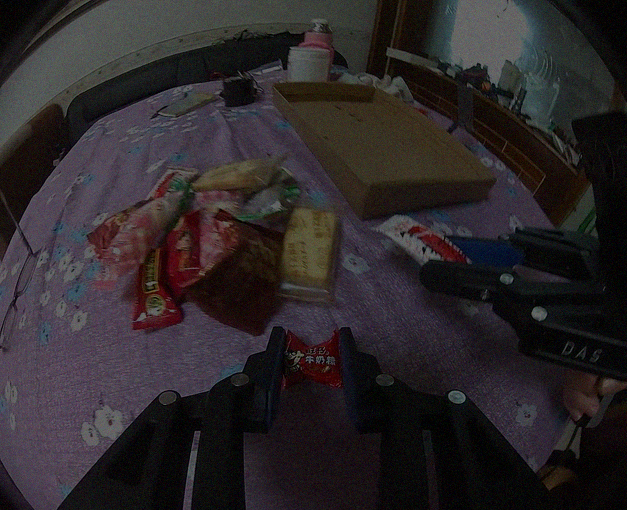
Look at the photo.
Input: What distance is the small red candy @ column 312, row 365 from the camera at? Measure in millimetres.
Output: 106
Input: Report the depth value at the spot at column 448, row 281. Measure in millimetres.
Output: 110
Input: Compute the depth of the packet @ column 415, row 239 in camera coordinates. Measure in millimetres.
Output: 126
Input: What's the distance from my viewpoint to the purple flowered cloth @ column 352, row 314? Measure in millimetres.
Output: 149
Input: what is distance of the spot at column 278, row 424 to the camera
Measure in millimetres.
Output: 108
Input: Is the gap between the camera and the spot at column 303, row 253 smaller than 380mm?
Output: yep
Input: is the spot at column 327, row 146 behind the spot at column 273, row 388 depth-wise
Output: yep
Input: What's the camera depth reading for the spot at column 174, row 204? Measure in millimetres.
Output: 159
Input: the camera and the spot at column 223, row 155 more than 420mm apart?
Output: nope
